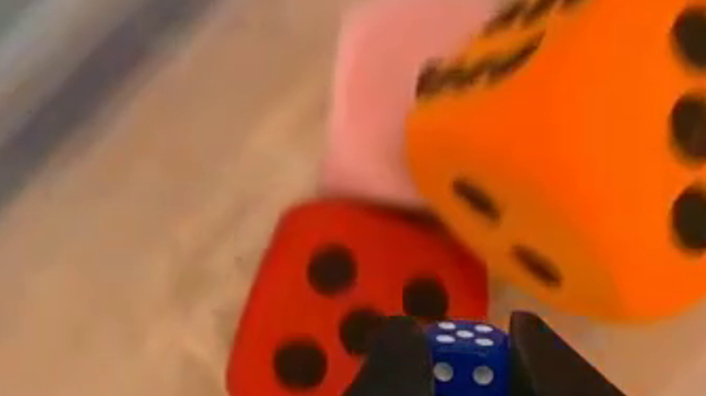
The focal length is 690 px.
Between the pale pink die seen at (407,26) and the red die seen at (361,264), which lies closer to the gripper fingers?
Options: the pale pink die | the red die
the red die

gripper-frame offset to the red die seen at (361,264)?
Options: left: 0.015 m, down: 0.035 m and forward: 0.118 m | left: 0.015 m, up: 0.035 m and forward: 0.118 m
left: 0.015 m, down: 0.035 m and forward: 0.118 m

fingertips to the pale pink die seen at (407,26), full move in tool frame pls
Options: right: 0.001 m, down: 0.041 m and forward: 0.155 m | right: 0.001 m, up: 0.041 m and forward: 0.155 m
right: 0.001 m, up: 0.041 m and forward: 0.155 m

